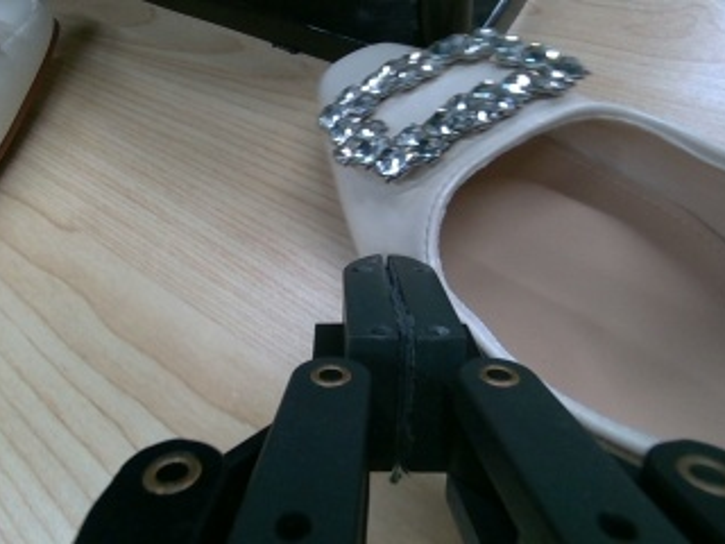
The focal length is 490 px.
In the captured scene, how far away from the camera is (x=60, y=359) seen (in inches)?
5.82

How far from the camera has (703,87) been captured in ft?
0.50

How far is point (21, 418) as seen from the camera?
142 mm

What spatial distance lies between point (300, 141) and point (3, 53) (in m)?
0.11

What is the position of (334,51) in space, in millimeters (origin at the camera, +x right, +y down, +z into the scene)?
(-10, -79, 176)

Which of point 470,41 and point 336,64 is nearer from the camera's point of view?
point 470,41

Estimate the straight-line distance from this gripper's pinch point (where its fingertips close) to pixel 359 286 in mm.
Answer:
21

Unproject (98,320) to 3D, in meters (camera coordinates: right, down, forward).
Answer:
(-0.083, 0.015, 0.151)

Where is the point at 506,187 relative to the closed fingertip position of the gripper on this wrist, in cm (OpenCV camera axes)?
(3.7, -3.1, 3.3)

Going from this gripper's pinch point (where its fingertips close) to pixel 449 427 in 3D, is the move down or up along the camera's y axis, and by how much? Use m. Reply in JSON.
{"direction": "down", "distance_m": 0.018}

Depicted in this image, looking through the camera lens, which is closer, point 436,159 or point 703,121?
point 436,159

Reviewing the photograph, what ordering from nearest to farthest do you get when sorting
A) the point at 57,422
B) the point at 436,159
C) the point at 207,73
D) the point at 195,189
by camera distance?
the point at 436,159 < the point at 57,422 < the point at 195,189 < the point at 207,73

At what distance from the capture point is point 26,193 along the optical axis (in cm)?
17.9

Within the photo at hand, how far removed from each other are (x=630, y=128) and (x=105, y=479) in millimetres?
165

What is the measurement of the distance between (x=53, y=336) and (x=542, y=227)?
0.15m

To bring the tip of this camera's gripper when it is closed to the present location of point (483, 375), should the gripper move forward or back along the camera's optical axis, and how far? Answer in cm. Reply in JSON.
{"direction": "back", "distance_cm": 3.9}

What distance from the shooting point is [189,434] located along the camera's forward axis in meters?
0.13

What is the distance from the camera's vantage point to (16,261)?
0.17 m

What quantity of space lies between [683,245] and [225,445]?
13.3 cm

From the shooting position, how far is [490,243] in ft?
0.47

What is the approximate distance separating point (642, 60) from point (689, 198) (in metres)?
0.06

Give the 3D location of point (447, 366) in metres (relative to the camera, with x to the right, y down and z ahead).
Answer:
(0.013, 0.015, 0.078)

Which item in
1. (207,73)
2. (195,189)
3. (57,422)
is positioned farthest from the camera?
(207,73)

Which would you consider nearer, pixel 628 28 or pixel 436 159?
pixel 436 159

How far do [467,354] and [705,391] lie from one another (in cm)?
7.6

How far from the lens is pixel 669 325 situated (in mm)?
126

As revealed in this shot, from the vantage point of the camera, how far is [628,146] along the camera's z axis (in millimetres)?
127
